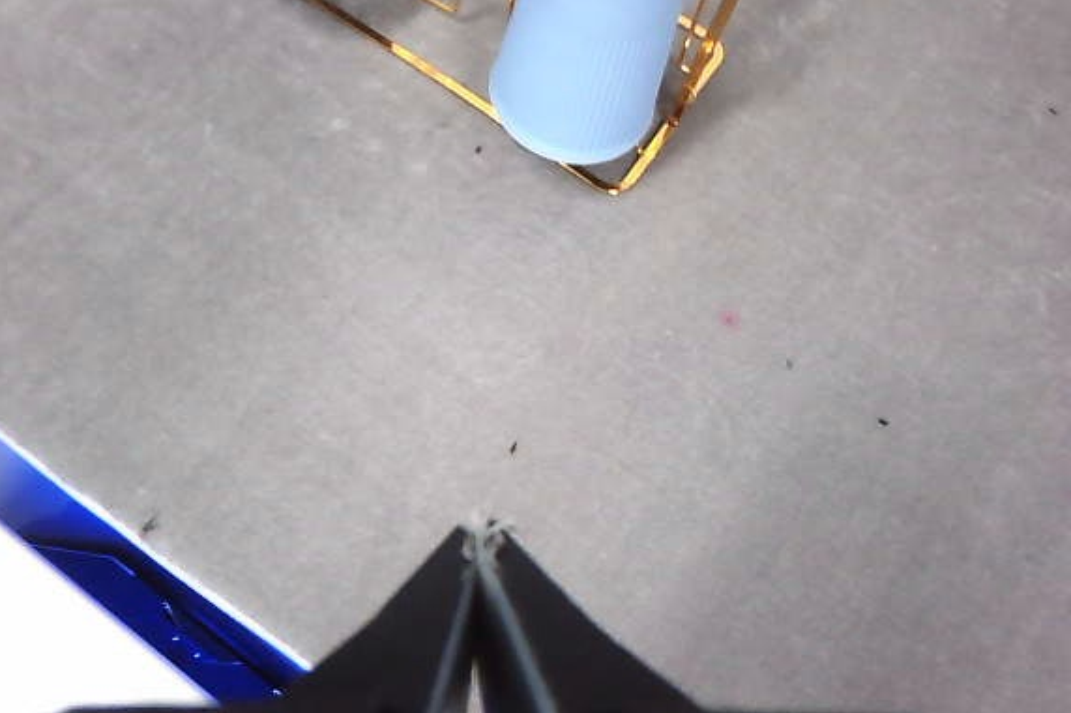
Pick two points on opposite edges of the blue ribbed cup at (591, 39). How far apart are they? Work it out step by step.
Real size: about 6.9 cm
Edges: (511, 19), (667, 59)
Size in the image = sqrt((667 - 511)^2 + (59 - 19)^2) = 161 px
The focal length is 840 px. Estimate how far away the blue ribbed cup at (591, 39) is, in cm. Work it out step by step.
Depth = focal length * real size / size in the image = 840 * 6.9 / 161 = 36.0 cm
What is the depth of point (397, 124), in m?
0.446
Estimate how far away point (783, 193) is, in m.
0.459
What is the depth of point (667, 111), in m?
0.466
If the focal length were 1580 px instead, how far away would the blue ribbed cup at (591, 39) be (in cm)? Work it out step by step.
Depth = focal length * real size / size in the image = 1580 * 6.9 / 161 = 67.7 cm
